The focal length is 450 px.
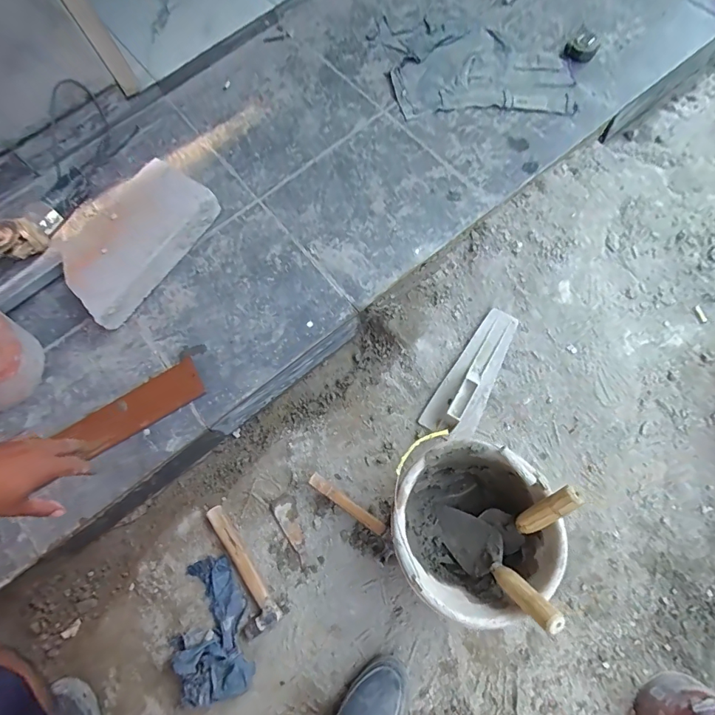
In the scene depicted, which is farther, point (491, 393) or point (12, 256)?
point (12, 256)

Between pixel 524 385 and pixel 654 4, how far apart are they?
1117 mm

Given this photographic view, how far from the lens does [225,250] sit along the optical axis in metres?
1.103

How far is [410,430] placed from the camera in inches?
38.61

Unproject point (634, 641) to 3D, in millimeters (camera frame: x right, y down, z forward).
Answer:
(518, 532, 851)

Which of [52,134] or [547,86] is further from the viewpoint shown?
[52,134]

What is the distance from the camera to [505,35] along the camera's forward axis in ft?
3.969

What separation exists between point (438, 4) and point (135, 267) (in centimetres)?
110.3

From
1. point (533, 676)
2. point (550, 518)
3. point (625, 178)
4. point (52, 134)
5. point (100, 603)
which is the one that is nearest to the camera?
point (550, 518)

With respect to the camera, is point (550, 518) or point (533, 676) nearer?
point (550, 518)

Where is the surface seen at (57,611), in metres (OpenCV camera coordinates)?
(-0.638, 0.539, 0.966)

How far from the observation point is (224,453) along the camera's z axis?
3.444 ft

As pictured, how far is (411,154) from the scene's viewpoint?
1124 mm

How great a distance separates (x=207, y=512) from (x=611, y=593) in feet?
2.682

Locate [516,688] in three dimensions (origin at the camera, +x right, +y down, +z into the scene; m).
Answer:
(0.289, 0.601, 0.825)

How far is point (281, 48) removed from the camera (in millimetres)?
1303

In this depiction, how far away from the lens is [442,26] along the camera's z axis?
1245mm

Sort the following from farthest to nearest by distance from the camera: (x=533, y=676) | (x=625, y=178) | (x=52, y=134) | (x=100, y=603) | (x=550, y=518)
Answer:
1. (x=52, y=134)
2. (x=625, y=178)
3. (x=100, y=603)
4. (x=533, y=676)
5. (x=550, y=518)

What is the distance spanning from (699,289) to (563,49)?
0.701m

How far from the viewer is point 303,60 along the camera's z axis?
1280 mm

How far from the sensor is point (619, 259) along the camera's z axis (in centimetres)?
105.3

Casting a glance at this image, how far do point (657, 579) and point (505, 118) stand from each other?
107.2 cm

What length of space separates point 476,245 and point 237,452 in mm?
736
